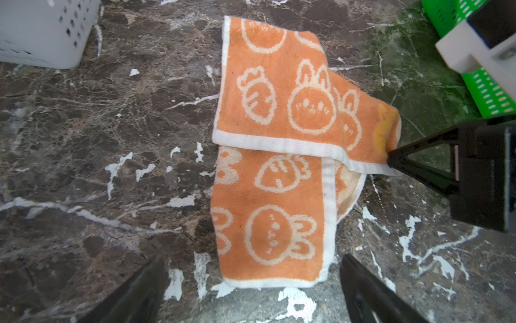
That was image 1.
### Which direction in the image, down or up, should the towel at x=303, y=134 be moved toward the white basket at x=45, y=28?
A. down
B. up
B.

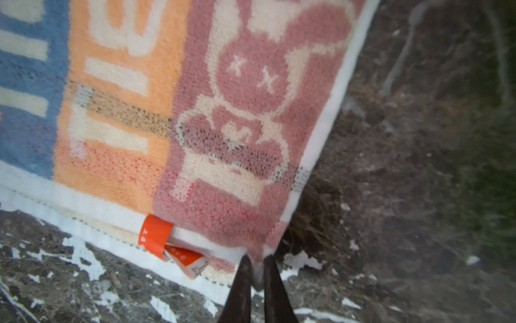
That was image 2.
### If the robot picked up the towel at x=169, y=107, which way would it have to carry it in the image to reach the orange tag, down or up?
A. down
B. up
A.

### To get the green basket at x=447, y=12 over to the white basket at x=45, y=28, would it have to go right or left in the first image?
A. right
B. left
B.

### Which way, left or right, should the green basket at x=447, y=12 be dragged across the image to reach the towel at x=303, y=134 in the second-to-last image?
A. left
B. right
A.

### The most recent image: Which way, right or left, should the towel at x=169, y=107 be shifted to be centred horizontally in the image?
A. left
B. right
B.

